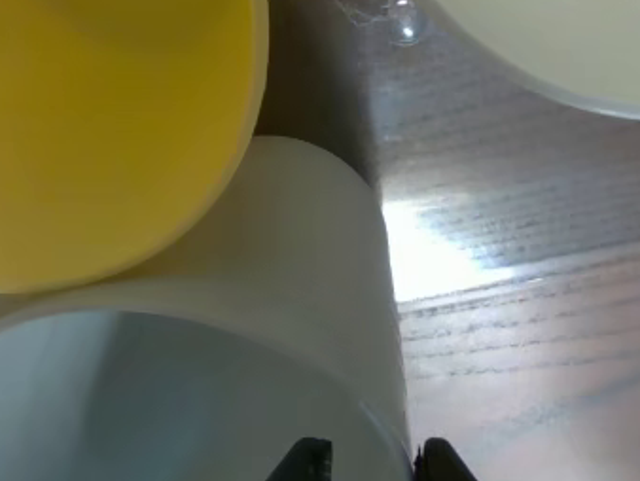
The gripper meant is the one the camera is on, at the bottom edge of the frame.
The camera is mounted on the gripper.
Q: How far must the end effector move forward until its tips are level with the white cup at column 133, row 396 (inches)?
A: 1.6
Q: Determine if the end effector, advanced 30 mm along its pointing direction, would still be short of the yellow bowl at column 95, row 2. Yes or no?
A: Yes.
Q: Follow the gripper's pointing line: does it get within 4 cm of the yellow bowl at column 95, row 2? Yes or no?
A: No.
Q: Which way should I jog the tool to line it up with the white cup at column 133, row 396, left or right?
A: left
